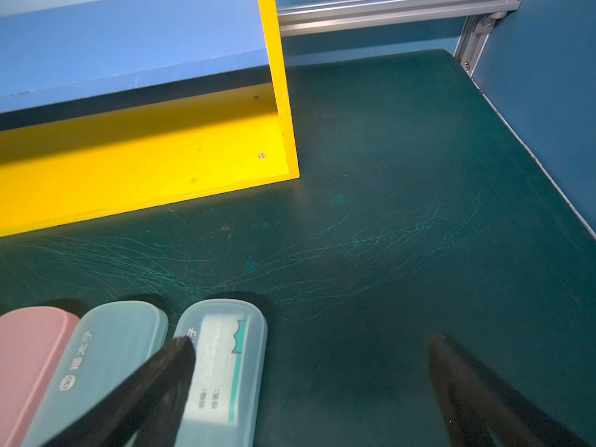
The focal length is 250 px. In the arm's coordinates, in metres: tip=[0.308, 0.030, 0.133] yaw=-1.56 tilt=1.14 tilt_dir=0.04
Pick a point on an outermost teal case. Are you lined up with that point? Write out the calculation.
Outermost teal case: pixel (227, 367)
Spot straight below the gripper: (318, 390)
Gap right in the picture ≈ -0.071 m
Gap up in the picture ≈ 0.013 m
Picture right, in the arm's axes = (cos(yaw), sin(yaw)) = (cos(-1.56), sin(-1.56)) = (0.011, -1.000)
Picture up, in the arm's axes = (-sin(yaw), cos(yaw)) = (1.000, 0.011)
Move = gap right · picture right + gap up · picture up = -0.071 · (0.011, -1.000) + 0.013 · (1.000, 0.011) = (0.012, 0.071) m
Goal = tip + move = (0.308, 0.030) + (0.012, 0.071) = (0.320, 0.101) m
Length of the move = √(0.012² + 0.071²) = 0.072 m
Lined up (within 0.02 m)? 0.072 ≥ 0.02, so no
